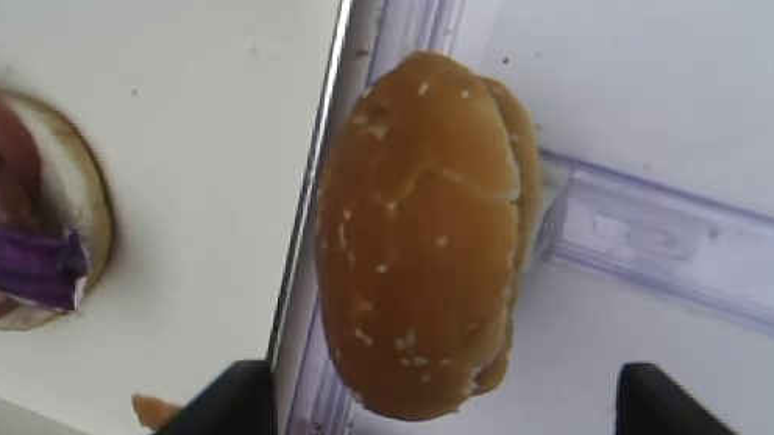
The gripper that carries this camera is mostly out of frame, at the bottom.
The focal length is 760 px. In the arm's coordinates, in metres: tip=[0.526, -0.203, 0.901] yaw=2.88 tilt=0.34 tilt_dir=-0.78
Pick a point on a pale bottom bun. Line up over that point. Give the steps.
Pale bottom bun: at (74, 195)
Where the gripper would land: (496, 339)
Error right in the picture ≈ -0.168 m
Error up in the picture ≈ 0.006 m
Picture right, in the arm's axes = (cos(yaw), sin(yaw)) = (cos(2.88), sin(2.88)) = (-0.966, 0.259)
Picture up, in the arm's axes = (-sin(yaw), cos(yaw)) = (-0.259, -0.966)
Move = error right × picture right + error up × picture up = -0.168 × (-0.966, 0.259) + 0.006 × (-0.259, -0.966) = (0.161, -0.049) m
Goal = tip + move = (0.526, -0.203) + (0.161, -0.049) = (0.687, -0.252) m
Length of the move = √(0.161² + (-0.049)²) = 0.168 m
Lined up to begin with (within 0.02 m)? 0.168 ≥ 0.02, so no
